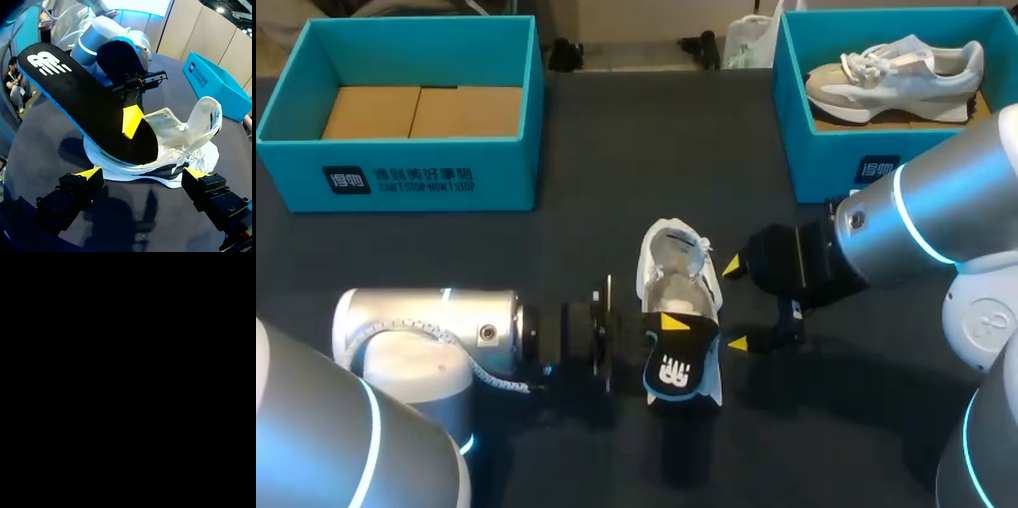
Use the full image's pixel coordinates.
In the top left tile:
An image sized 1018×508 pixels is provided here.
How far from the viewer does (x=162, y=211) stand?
0.160 meters

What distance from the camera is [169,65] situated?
0.568m

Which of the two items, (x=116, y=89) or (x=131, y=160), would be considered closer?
(x=131, y=160)

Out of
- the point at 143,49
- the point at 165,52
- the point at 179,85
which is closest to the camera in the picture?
the point at 143,49

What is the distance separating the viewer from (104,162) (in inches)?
5.75

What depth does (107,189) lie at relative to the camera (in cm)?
18.5

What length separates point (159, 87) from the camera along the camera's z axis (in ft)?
1.294

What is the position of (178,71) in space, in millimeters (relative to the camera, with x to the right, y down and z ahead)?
(291, -319, 529)

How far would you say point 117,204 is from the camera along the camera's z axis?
6.63 inches

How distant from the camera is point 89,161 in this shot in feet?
0.698

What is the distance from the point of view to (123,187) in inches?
7.45

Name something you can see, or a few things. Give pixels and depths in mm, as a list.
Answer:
- white shoe [167, 132]: 172 mm
- insole [83, 94]: 99 mm

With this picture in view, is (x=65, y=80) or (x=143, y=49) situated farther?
(x=143, y=49)

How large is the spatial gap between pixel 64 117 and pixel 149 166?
0.832 ft

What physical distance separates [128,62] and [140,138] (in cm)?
12.2

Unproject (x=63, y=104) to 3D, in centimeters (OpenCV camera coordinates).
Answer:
(-5.3, -1.8, 8.1)

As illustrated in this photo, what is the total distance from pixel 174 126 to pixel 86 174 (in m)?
0.139

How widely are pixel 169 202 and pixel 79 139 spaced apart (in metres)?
0.238
